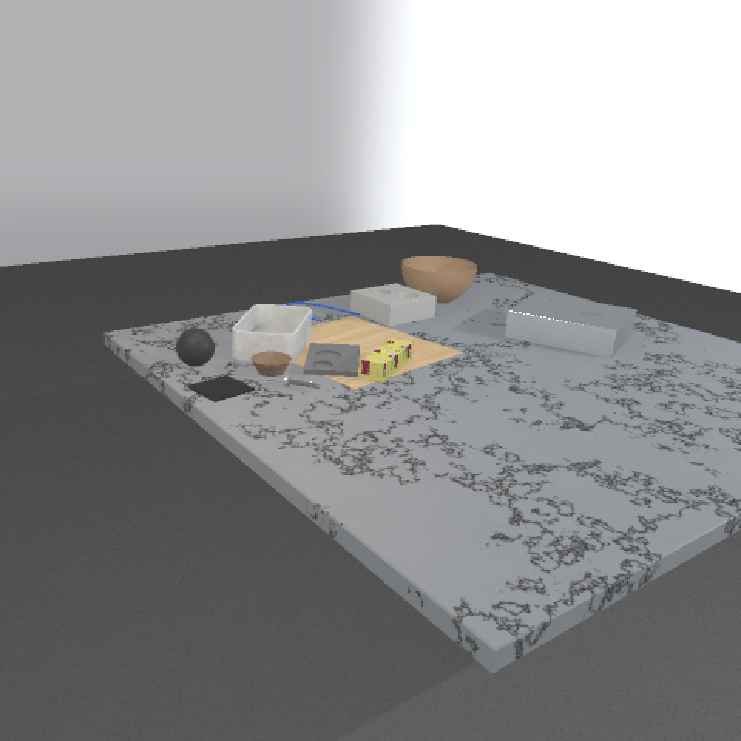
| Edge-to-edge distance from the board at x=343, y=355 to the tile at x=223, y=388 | 10.6 centimetres |
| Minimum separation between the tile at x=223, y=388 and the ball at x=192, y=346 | 4.9 centimetres |
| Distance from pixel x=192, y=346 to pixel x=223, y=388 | 10.7 centimetres |
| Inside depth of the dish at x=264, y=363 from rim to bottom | 2.0 centimetres |
